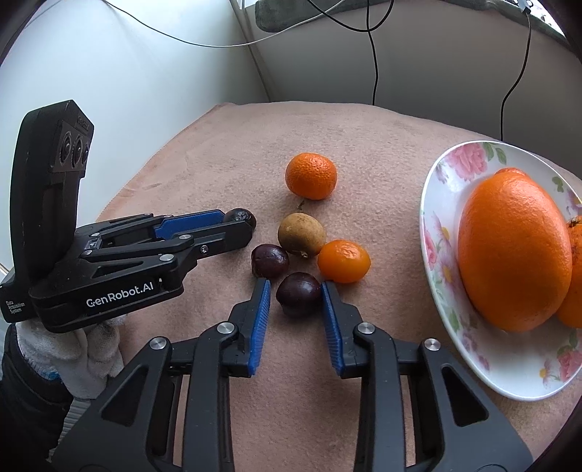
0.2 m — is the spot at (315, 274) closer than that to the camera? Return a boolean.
True
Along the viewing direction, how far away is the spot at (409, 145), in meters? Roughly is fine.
0.18 m from the camera.
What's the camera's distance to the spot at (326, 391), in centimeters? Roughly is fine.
Close to 9 cm.
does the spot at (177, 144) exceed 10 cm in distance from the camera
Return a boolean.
True
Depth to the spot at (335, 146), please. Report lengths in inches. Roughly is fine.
The spot at (335, 146) sits about 8 in away.
